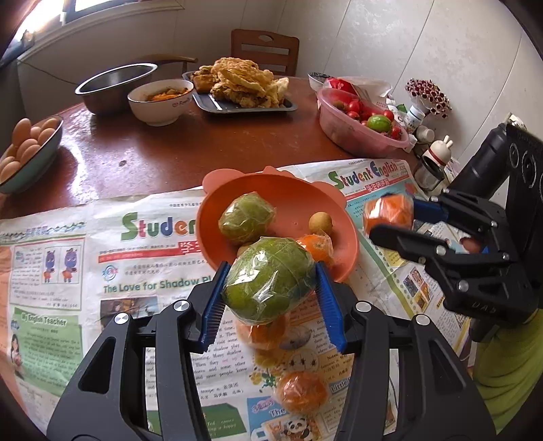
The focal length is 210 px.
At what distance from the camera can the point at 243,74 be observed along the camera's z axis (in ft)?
1.102

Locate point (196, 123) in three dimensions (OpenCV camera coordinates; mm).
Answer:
(-126, -157, 312)

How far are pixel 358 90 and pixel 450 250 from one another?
0.461 meters

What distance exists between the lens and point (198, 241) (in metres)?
0.161

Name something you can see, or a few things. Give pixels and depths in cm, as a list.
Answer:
- wrapped green fruit [268, 280]: 8.8 cm

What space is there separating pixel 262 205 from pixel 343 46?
3.451 feet

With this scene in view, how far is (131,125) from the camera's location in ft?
0.916

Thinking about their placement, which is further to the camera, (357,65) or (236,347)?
(357,65)

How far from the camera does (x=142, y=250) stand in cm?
16.4

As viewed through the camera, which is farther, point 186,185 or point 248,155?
point 248,155

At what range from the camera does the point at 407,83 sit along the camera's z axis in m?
0.542

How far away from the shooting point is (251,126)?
337 mm

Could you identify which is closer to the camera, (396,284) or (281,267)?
(281,267)

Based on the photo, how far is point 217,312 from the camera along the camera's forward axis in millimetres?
86

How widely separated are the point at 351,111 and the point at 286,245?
39.1cm

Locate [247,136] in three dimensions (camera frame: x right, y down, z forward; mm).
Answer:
(-38, -129, 316)

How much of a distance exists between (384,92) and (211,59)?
1.014 metres

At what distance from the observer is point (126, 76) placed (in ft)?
1.038
